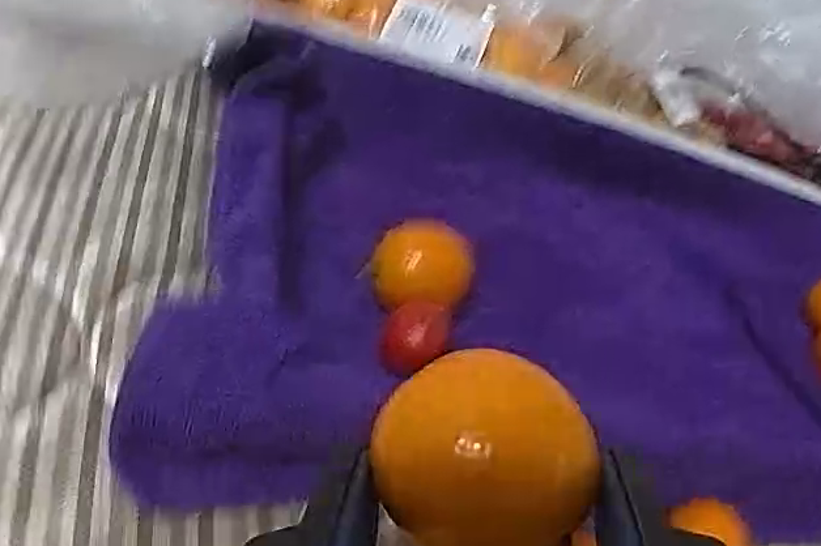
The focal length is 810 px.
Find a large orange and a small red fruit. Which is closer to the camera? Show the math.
Large orange: at (485, 461), depth ≈ 10.3 cm
Small red fruit: at (416, 333), depth ≈ 24.6 cm
Compare the depths: 10.3 < 24.6
Answer: large orange
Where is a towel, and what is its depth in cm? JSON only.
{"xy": [564, 272], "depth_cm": 33.5}
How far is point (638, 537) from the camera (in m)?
0.09
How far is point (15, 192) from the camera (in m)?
0.24
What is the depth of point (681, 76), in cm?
50.8
